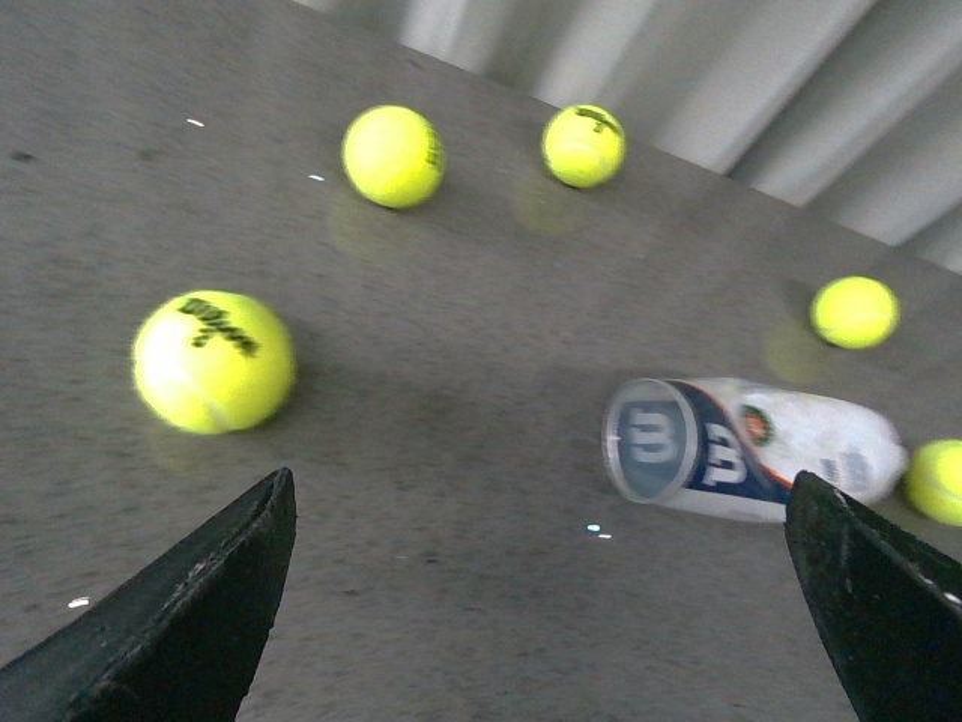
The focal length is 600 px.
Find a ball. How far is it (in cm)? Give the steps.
Pixel: (212, 352)
Edges: (213, 291), (213, 432)
Size in pixels = 432 - 291 = 141 px
Actual size ~ 6.5 cm
Depth = focal length * actual size / size in pixels = 600 * 6.5 / 141 = 27.7 cm
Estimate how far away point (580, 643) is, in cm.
31.6
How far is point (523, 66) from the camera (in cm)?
60.3
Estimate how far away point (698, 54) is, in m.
0.588
